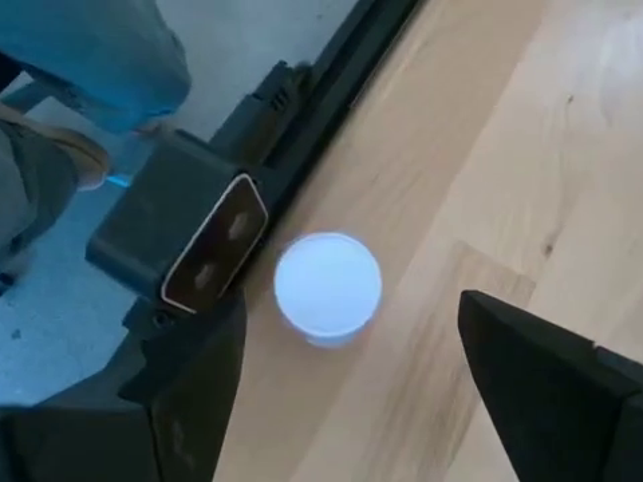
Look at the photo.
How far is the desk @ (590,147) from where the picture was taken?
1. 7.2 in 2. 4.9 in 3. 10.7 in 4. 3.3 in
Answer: 1
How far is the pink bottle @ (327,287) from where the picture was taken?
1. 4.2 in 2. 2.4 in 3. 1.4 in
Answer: 1
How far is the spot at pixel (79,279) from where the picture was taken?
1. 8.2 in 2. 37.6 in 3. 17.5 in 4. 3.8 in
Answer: 2
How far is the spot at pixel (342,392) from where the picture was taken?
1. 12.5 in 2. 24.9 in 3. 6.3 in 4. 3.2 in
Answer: 3
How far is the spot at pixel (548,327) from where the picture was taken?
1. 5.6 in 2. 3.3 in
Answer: 2
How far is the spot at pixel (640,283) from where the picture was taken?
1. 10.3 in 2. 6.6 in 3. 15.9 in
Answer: 2
